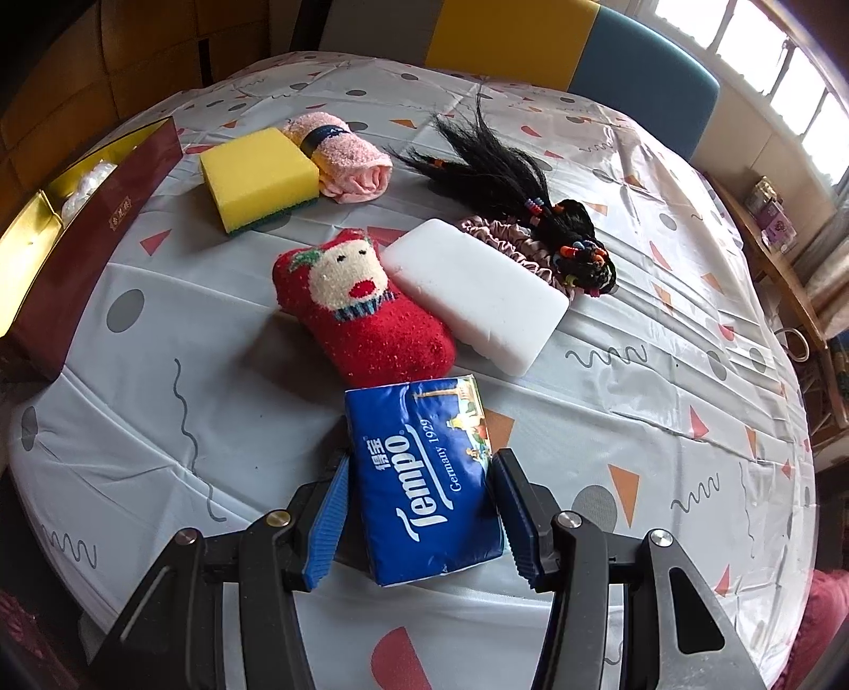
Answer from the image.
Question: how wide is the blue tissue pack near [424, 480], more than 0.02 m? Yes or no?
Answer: Yes.

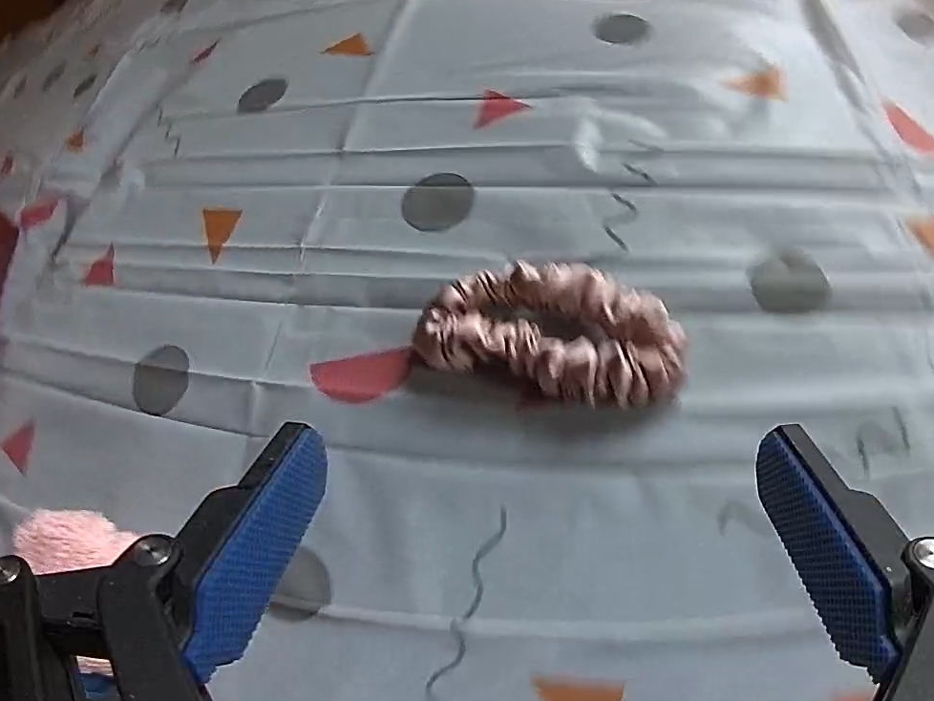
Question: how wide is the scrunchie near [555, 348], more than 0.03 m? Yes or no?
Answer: Yes.

